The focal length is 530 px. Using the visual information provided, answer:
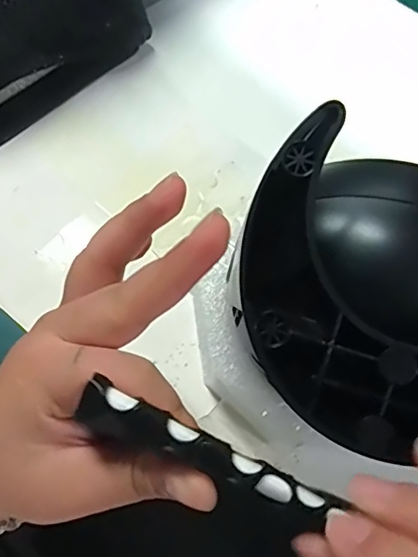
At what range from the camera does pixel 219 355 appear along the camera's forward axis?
25.8 cm

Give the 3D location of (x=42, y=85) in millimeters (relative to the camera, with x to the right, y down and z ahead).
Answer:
(-111, -127, 343)

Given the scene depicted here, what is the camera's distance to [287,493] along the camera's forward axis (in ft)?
0.50

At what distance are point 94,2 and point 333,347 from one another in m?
0.26

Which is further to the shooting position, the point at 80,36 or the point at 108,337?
the point at 80,36

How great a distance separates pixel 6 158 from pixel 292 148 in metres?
0.21

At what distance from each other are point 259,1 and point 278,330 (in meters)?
0.30

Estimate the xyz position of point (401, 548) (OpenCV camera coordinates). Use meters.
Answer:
(0.047, 0.066, 0.134)

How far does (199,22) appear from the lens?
377mm

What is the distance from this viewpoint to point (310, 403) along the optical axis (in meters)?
0.17

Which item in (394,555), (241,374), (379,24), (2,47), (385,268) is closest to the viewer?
(394,555)

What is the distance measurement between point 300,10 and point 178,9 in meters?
0.09

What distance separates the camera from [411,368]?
0.570ft

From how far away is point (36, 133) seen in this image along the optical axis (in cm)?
33.1

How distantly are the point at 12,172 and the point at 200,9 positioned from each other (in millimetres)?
179

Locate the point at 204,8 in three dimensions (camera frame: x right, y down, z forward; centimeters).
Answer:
(-0.4, -19.2, 38.1)

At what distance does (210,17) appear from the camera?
379 mm

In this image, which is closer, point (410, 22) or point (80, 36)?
point (80, 36)

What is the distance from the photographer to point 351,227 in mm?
213

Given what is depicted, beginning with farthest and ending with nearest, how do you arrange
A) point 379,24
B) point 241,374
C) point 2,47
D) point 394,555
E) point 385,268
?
point 379,24 → point 2,47 → point 241,374 → point 385,268 → point 394,555

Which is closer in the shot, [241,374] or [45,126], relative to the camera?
[241,374]

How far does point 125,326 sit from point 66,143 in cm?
20.5

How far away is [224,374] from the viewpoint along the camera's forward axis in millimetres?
256
